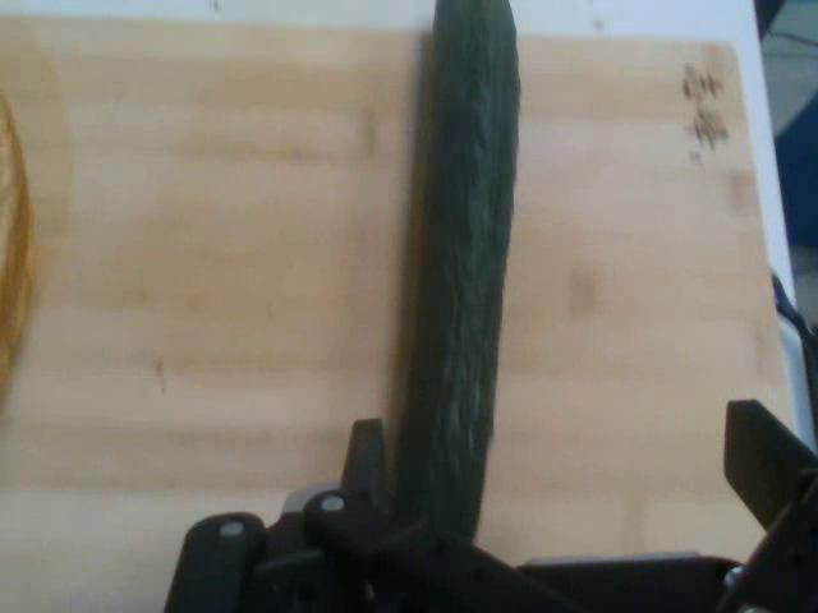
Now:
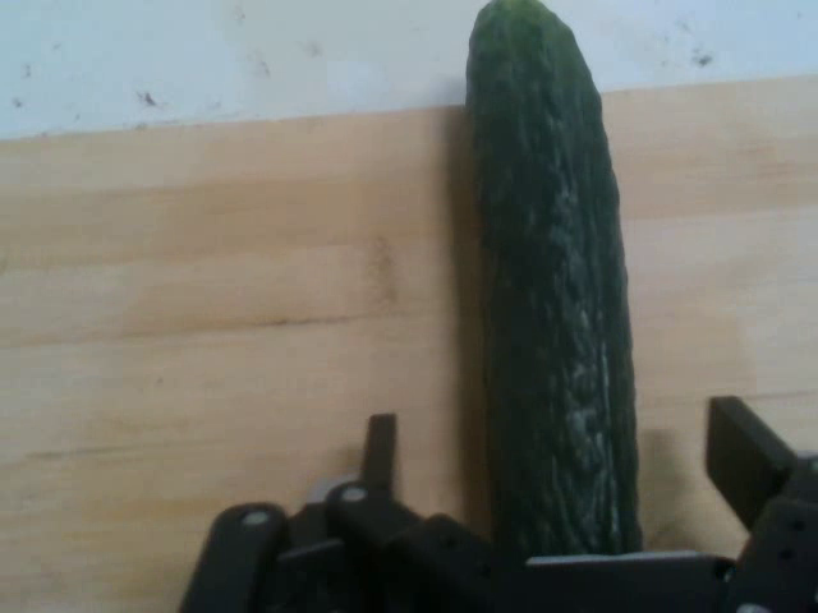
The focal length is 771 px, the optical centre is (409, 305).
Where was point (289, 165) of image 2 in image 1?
[312, 56]
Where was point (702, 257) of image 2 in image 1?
[575, 148]
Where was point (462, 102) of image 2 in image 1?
[431, 33]
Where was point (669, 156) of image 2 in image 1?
[565, 83]
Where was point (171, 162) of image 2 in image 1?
[232, 44]
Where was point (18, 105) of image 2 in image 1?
out of view
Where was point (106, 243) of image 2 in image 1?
[185, 90]
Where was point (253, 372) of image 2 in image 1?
[276, 183]
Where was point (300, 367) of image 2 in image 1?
[307, 184]
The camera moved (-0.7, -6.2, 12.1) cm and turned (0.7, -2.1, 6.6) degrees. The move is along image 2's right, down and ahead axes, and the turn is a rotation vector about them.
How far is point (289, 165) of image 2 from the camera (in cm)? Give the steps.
Same point in image 1: (312, 56)
Lens distortion: small
With the camera's turn undone = (312, 56) rotated by (-0.7, 2.1, -6.6) degrees = (314, 79)
Parallax in y = 79 − 165 = -86 px
Pixels from centre = 79 − 305 = -226 px
Depth = (focal length × move down − pixels from centre × move ahead) / parallax = (771 × (-6.2) − (-226) × 12.1) / (-86) = (-4780.2 − (-2734.6)) / (-86) = -2045.6 / (-86) = 23.8 cm
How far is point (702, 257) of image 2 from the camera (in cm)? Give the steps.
Same point in image 1: (575, 148)
Lens distortion: small
With the camera's turn undone = (575, 148) rotated by (-0.7, 2.1, -6.6) degrees = (585, 137)
Parallax in y = 137 − 257 = -120 px
Pixels from centre = 137 − 305 = -168 px
Depth = (focal length × move down − pixels from centre × move ahead) / parallax = (771 × (-6.2) − (-168) × 12.1) / (-120) = (-4780.2 − (-2032.8)) / (-120) = -2747.4 / (-120) = 22.9 cm
